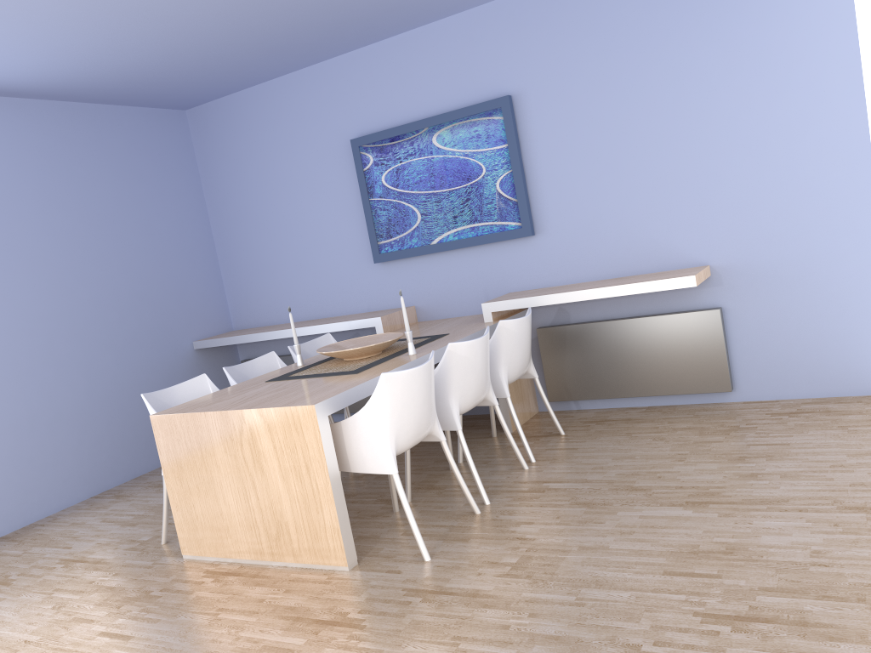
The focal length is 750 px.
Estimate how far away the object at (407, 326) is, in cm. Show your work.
Endpoints: (401, 291), (410, 355)
Physical span ≈ 33.5 cm
Span in the image = √((410 − 401)² + (355 − 291)²) = 65 px
Depth = focal length × physical span / span in the image = 750 × 33.5 / 65 = 386.5 cm
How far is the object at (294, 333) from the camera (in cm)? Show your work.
Endpoints: (290, 307), (300, 366)
Physical span ≈ 34.3 cm
Span in the image = √((300 − 290)² + (366 − 307)²) = 60 px
Depth = focal length × physical span / span in the image = 750 × 34.3 / 60 = 428.7 cm
